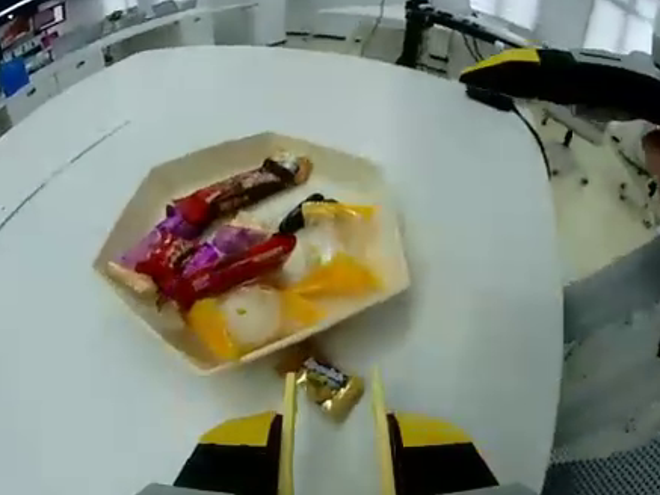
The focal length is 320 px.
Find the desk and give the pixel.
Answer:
(5, 375)

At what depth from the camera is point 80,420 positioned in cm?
12.7

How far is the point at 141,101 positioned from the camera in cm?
44.6

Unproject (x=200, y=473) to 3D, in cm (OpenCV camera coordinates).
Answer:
(-3.3, 5.6, 6.1)

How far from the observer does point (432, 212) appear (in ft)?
0.86

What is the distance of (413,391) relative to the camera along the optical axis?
159 mm

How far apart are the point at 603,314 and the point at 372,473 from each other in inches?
8.26

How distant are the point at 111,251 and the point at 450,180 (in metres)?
0.30

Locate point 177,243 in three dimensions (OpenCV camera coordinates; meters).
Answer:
(-0.093, -0.004, 0.181)

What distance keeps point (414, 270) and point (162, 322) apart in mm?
166

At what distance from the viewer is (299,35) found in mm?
4288

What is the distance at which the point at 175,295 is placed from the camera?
0.472 ft

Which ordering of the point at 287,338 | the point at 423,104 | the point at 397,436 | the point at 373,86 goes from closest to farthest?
1. the point at 397,436
2. the point at 287,338
3. the point at 423,104
4. the point at 373,86

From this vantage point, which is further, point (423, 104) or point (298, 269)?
point (423, 104)

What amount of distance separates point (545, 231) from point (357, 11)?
2.14 m

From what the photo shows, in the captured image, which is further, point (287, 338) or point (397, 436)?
point (287, 338)

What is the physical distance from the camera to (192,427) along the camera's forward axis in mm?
138

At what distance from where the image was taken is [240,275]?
0.17 meters
